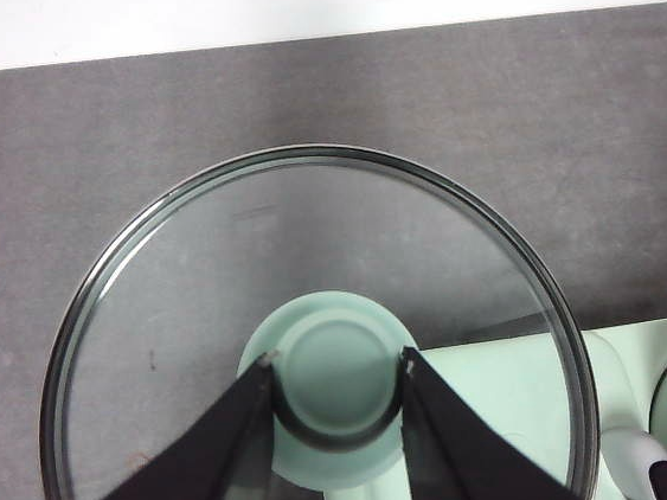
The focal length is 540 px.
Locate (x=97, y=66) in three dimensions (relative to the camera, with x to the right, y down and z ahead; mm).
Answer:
(-215, -167, 493)

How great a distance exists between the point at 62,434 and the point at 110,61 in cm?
42.8

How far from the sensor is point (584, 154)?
47.3 centimetres

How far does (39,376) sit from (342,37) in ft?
1.27

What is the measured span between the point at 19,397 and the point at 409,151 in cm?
36.0

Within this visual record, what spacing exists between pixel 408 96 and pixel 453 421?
0.44 meters

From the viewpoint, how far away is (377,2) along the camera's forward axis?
1.622 ft

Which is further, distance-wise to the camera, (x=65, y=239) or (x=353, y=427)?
(x=65, y=239)

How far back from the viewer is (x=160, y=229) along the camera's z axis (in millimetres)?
175

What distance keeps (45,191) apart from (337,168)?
1.178 feet

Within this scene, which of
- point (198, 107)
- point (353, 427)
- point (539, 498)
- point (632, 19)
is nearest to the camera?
point (539, 498)

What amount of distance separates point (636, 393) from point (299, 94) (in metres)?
0.35

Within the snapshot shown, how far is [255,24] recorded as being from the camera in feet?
1.59

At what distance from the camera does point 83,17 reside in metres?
0.45

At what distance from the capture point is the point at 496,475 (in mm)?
75

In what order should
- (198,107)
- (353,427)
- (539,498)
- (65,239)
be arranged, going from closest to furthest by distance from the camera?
(539,498) < (353,427) < (65,239) < (198,107)

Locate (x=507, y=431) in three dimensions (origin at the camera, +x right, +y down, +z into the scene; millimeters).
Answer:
(93, 97, 289)

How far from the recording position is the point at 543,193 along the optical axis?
1.507 ft

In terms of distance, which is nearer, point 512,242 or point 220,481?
point 220,481

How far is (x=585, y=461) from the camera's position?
0.16 metres

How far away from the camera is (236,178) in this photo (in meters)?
0.18

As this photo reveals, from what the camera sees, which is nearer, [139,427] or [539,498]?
[539,498]

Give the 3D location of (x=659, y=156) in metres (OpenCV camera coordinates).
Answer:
(0.287, -0.082, 0.474)
